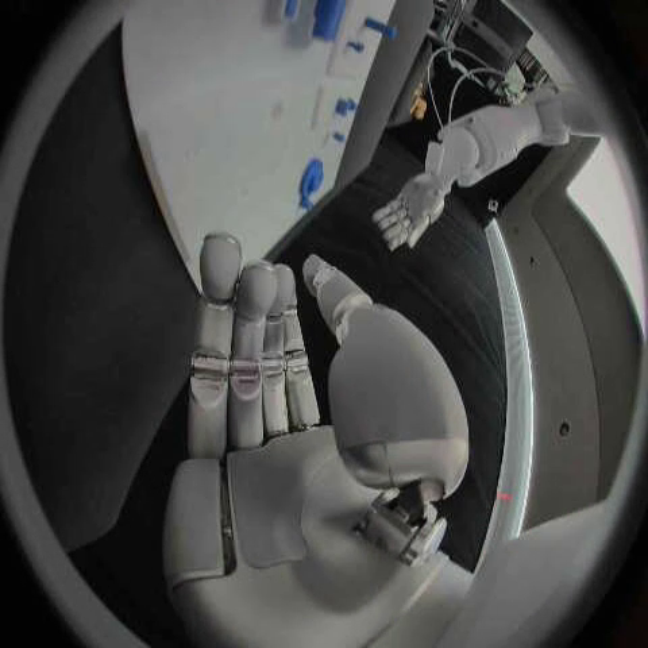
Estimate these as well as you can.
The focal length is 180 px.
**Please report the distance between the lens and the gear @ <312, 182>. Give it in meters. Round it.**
0.28 m

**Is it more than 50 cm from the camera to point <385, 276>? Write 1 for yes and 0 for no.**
1

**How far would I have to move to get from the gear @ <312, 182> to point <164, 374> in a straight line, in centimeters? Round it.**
33 cm

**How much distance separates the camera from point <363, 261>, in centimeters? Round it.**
97 cm

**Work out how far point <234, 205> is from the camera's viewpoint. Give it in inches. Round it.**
6 in

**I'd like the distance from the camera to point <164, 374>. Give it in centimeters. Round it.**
19 cm

